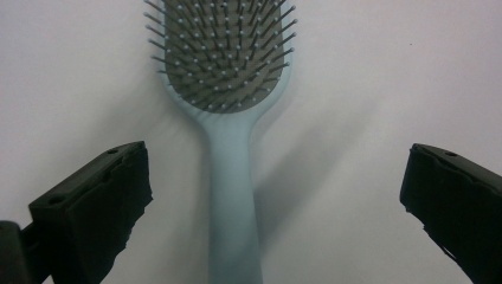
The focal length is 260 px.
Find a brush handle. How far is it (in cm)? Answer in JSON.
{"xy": [235, 246], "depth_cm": 12.6}
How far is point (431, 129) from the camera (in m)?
0.153
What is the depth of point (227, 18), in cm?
12.4
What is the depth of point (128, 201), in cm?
7.8
